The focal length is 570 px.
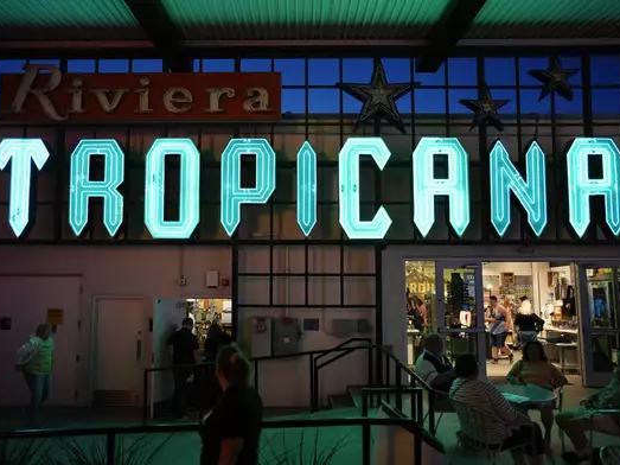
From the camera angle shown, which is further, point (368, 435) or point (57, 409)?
point (57, 409)

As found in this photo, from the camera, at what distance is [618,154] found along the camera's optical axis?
10.8 metres

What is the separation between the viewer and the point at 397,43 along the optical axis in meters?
11.6

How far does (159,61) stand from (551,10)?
7734 mm

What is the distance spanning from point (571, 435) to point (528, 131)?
7051 mm

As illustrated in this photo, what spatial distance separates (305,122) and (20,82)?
18.5 feet

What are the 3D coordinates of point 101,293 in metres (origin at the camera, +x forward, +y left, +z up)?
(11.33, 4.18, -1.22)

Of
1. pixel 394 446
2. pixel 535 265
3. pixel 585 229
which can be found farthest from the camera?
pixel 535 265

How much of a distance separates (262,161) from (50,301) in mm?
5151

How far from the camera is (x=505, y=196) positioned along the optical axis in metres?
10.7

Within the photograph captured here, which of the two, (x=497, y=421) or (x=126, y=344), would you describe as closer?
(x=497, y=421)

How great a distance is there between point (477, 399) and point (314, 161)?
6010 millimetres

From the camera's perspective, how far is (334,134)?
457 inches

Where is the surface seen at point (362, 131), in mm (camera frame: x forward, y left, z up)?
(11651, -1061, 2066)

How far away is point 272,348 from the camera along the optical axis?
10979mm

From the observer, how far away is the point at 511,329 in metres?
15.8

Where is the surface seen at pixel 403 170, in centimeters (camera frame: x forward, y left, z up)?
(1166, -191, 127)

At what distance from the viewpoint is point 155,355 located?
10487 millimetres

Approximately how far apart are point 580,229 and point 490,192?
67.7 inches

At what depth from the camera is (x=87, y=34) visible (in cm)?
1138

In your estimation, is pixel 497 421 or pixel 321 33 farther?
pixel 321 33

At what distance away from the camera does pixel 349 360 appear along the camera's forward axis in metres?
11.0

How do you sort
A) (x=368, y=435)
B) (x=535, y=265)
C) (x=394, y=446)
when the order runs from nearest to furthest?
(x=368, y=435) → (x=394, y=446) → (x=535, y=265)
